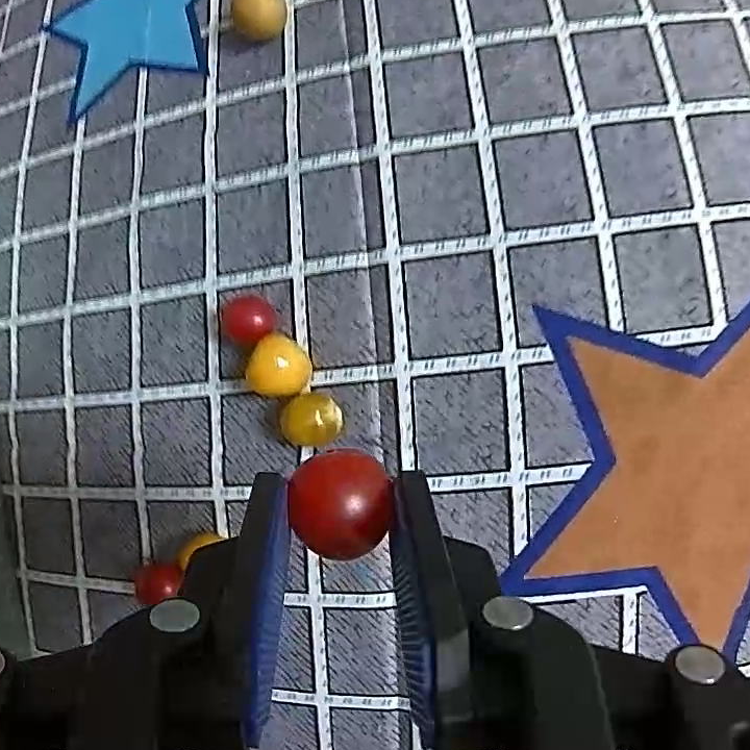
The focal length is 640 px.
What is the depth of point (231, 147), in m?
0.27
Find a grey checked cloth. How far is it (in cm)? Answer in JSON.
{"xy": [556, 70], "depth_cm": 22.9}
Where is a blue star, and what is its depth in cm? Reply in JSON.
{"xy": [140, 18], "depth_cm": 30.1}
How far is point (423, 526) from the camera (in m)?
0.10
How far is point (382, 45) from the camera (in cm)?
25.3
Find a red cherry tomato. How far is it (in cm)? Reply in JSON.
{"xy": [342, 493], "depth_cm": 11.0}
